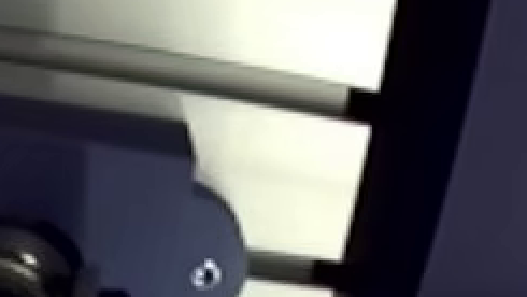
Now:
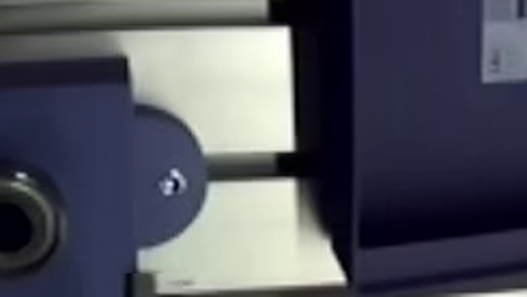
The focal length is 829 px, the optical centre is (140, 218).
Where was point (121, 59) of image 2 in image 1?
[181, 125]
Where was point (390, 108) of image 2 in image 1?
[455, 236]
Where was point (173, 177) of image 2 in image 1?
[206, 268]
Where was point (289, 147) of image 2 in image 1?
[335, 256]
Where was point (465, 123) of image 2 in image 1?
[525, 265]
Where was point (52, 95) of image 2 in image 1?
[96, 155]
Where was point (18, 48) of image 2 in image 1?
[60, 86]
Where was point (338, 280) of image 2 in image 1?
out of view
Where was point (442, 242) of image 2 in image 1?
out of view
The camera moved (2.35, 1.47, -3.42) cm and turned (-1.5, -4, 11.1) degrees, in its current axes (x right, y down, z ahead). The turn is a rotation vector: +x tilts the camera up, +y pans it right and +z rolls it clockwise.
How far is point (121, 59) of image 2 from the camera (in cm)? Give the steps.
In image 1: (181, 125)
Lens distortion: small
With the camera's turn undone = (181, 125) rotated by (1.5, 4, -11.1) degrees = (218, 91)
Shift in x = 218 - 121 = 97 px
Pixels from centre = 218 - 140 = 78 px
Depth = (focal length · move right - pixels from centre · move ahead) / shift = (829 · 2.35 - 78 · (-3.42)) / 97 = (1948.15 - (-266.76)) / 97 = 2214.91 / 97 = 22.8 cm
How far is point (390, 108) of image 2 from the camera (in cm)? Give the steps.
In image 1: (455, 236)
Lens distortion: too large to triangulate
Depth ≈ 24.3 cm
